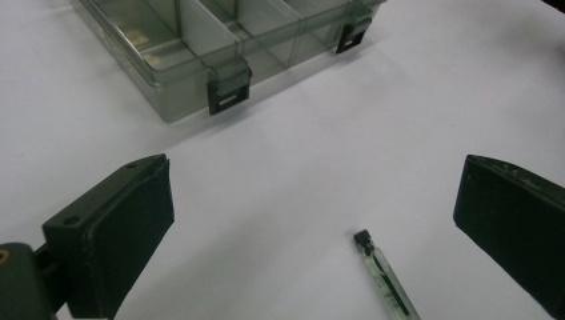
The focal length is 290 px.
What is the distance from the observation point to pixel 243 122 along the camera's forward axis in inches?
7.18

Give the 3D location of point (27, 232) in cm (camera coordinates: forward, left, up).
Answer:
(12.7, 11.3, -3.2)

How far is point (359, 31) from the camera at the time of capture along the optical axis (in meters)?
0.220

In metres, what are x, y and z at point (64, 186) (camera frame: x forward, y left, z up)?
(0.141, 0.107, -0.013)

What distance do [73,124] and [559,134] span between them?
0.358m

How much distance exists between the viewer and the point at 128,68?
0.170m

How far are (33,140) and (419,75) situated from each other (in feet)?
0.892

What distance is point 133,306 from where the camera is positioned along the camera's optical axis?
0.399ft

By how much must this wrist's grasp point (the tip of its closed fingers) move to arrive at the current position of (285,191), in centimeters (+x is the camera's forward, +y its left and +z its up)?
(5.2, 0.8, -1.6)

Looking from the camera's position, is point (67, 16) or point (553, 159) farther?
point (553, 159)

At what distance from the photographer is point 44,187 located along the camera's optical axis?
139 millimetres

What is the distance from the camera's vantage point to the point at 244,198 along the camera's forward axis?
0.513 ft

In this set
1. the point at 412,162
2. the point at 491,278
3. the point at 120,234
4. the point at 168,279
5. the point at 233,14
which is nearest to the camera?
the point at 120,234

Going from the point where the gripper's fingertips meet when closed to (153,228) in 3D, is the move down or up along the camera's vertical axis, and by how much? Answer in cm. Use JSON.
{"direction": "down", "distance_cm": 1.8}

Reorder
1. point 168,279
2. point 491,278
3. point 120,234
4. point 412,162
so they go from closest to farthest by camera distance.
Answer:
point 120,234
point 168,279
point 491,278
point 412,162

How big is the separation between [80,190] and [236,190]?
7.6 cm

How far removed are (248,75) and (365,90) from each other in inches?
3.98

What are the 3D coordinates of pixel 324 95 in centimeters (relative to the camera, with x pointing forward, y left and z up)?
(21.0, -3.0, 4.7)

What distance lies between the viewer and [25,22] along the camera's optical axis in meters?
0.188

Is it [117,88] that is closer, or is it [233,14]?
[117,88]

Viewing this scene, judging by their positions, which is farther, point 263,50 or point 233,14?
point 233,14

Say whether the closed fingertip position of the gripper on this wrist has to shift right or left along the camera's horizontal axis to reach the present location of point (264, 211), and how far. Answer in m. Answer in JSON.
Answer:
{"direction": "left", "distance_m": 0.019}

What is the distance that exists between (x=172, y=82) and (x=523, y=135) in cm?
26.6

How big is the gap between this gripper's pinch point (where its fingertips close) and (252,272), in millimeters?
63

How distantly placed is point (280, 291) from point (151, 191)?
84mm

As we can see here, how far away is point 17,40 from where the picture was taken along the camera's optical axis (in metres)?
0.179

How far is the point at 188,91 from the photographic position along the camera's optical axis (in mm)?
152
